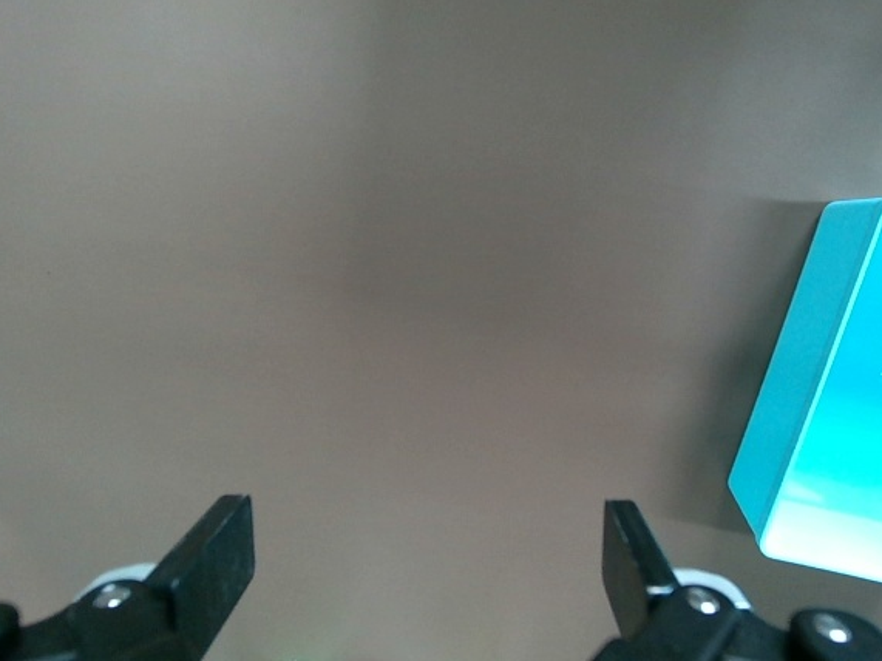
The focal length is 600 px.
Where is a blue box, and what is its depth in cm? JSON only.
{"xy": [848, 467], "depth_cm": 60.3}
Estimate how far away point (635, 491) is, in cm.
60.8
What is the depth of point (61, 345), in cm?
58.8
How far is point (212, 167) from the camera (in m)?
0.549
